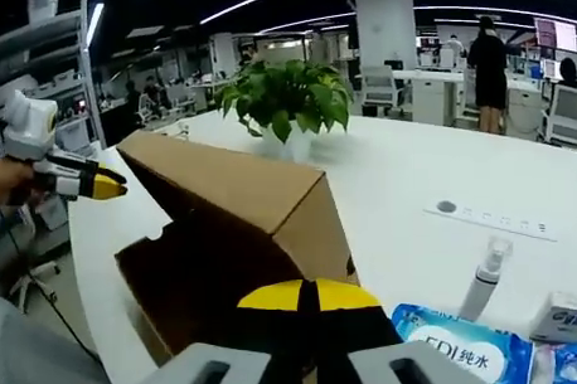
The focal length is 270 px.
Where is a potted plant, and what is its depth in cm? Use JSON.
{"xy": [284, 102], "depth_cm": 64.6}
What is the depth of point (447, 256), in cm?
35.3
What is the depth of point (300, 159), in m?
0.762
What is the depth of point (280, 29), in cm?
575.7
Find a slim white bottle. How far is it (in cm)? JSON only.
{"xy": [499, 249], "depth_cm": 19.8}
